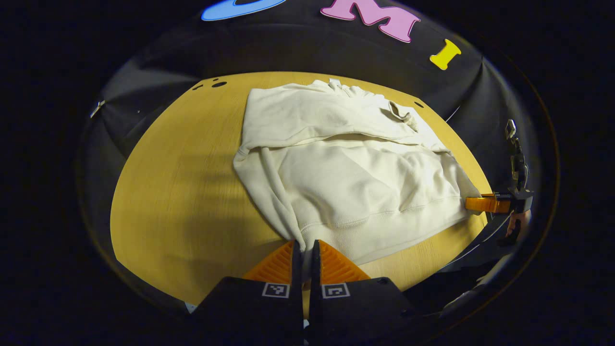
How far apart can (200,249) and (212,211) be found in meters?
0.059

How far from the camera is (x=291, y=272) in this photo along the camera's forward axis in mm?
83

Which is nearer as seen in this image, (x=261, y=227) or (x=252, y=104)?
(x=261, y=227)

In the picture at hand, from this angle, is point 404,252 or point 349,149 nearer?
point 404,252

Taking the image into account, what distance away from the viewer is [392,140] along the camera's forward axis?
0.252 metres

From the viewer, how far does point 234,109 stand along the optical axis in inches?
11.50

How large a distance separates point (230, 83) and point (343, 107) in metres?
0.412

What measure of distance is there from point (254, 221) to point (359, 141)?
211 mm

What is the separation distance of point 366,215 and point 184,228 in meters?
0.222

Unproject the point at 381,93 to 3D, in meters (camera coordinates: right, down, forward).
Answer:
(0.299, -0.380, 0.480)

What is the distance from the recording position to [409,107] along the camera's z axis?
394 mm

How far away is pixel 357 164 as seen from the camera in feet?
0.628

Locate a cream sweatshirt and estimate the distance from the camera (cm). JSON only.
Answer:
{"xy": [350, 178], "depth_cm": 17.4}

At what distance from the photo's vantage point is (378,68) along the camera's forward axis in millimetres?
446

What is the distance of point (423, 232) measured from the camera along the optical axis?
0.482 ft

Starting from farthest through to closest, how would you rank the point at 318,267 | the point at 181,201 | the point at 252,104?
the point at 252,104, the point at 181,201, the point at 318,267

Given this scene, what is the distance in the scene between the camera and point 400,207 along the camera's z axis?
0.168 m

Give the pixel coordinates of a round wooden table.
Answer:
(168, 192)

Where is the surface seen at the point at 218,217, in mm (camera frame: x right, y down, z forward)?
(-106, 56, 157)
